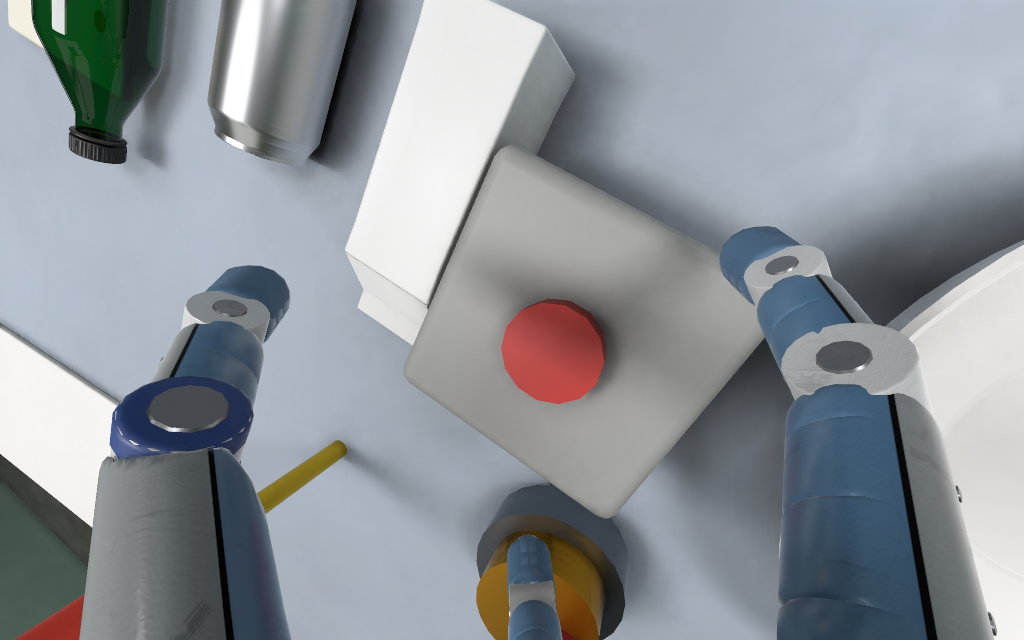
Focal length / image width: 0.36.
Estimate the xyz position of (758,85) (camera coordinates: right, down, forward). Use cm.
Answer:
(11.7, -11.1, 18.7)

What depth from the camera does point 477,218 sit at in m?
0.17

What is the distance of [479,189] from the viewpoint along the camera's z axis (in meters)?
0.19

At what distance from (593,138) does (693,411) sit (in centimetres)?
15.1

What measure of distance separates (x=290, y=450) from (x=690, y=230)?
1.251 feet

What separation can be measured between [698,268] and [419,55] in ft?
0.51

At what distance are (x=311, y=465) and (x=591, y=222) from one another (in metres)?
0.29

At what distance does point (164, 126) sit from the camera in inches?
12.98

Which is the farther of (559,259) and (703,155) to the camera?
(703,155)

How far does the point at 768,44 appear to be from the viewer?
18.2 cm

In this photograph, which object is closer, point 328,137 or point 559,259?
point 559,259

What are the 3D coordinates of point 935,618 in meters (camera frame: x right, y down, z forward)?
(0.042, 0.030, 0.039)

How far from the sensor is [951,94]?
0.17 metres

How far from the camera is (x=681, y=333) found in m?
0.15

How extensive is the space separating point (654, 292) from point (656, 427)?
57mm

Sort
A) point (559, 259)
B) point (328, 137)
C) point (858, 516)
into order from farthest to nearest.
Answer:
point (328, 137) > point (559, 259) > point (858, 516)

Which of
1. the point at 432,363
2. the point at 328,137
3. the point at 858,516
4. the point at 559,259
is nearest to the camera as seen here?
the point at 858,516

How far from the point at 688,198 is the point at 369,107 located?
20.9 centimetres

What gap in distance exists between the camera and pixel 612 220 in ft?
0.50

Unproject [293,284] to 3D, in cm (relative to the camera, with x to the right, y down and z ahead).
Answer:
(-17.7, -2.9, 32.0)

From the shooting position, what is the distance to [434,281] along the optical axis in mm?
204

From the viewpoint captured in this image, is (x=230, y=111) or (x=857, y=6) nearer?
(x=857, y=6)

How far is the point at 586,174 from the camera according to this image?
0.22 meters
